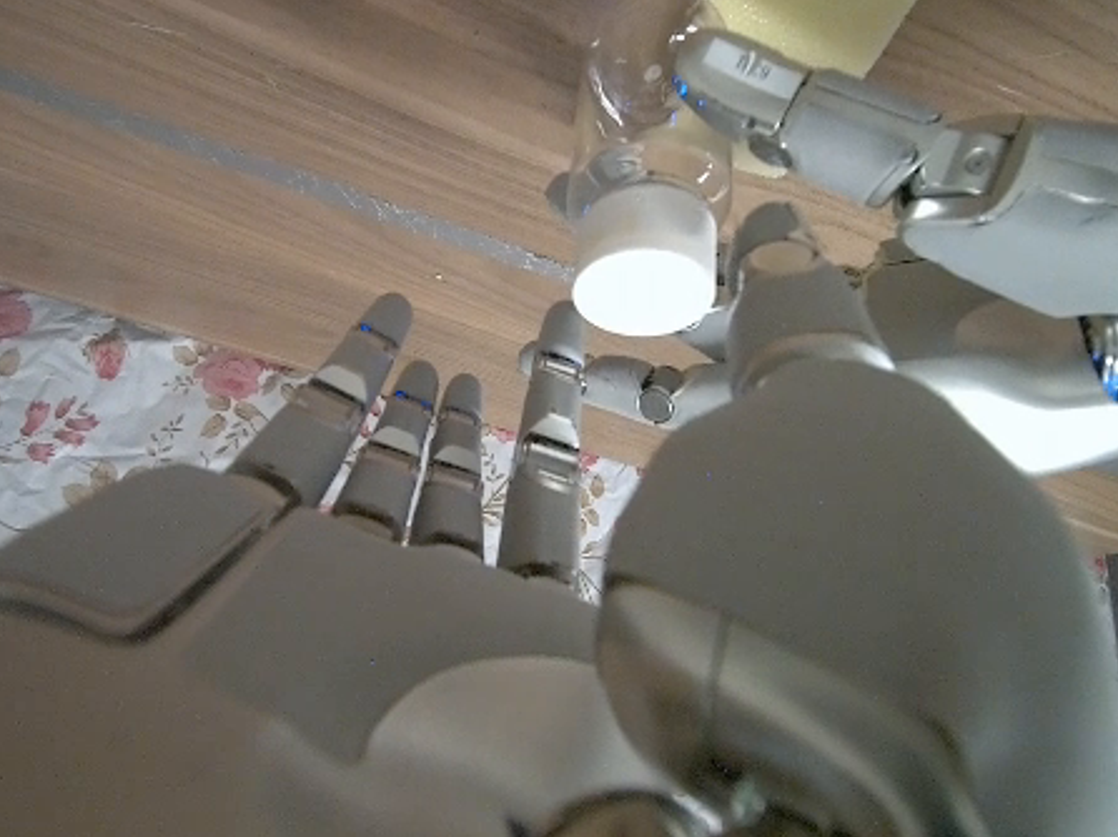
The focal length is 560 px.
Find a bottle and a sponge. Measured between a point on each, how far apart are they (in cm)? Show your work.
Bottle: at (650, 174), depth ≈ 15.8 cm
Sponge: at (815, 1), depth ≈ 20.4 cm
Difference in the image plane ≈ 10.6 cm
Depth difference = 20.4 - 15.8 = 4.6 cm
Total distance = √(difference in the image plane² + depth difference²) = √(10.6² + 4.6²) = 11.6 cm
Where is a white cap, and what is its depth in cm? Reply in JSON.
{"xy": [642, 234], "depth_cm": 15.4}
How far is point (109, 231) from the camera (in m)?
0.418
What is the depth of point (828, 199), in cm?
29.9
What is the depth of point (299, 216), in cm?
37.2
